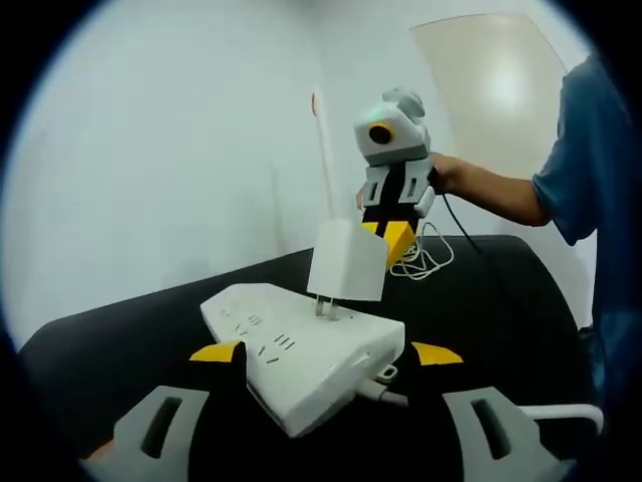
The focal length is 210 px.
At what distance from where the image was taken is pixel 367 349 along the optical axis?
0.344ft

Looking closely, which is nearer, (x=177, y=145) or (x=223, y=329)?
(x=223, y=329)

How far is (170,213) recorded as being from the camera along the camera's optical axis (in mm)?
437

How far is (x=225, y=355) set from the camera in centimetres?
8.7

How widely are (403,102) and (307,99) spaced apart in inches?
31.61

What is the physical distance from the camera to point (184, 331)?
202mm

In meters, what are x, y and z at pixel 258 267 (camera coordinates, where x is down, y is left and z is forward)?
(0.058, 0.187, 0.565)

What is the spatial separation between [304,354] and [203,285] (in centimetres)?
41.6

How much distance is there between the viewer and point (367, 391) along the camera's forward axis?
0.096 metres

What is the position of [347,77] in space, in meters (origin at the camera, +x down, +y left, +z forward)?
(-0.775, -0.099, 0.747)

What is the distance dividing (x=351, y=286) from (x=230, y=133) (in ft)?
2.113

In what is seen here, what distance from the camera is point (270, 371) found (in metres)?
0.098

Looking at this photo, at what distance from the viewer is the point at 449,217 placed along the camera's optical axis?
628 millimetres

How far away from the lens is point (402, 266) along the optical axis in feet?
1.168

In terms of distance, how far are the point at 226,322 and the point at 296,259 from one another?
436mm

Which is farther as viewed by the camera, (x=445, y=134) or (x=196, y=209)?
(x=445, y=134)

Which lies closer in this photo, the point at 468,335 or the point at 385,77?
the point at 468,335

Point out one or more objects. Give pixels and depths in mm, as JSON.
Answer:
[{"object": "black table", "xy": [492, 292], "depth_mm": 186}]
